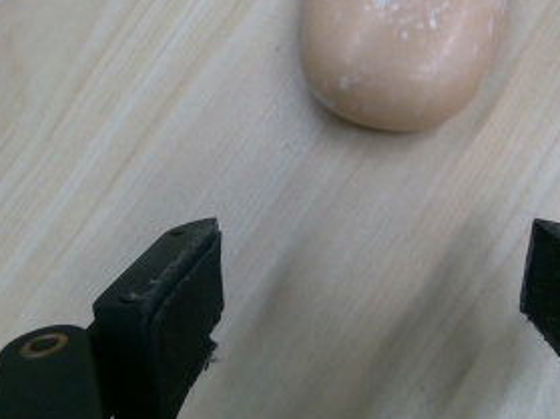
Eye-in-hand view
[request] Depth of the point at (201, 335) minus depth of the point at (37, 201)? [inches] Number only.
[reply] -2.3
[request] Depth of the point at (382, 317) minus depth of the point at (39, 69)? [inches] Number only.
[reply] -1.4
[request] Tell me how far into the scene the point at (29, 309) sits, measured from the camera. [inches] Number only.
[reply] 5.4
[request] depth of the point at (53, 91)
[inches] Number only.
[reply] 6.0
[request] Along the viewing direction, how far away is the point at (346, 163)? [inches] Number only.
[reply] 5.1
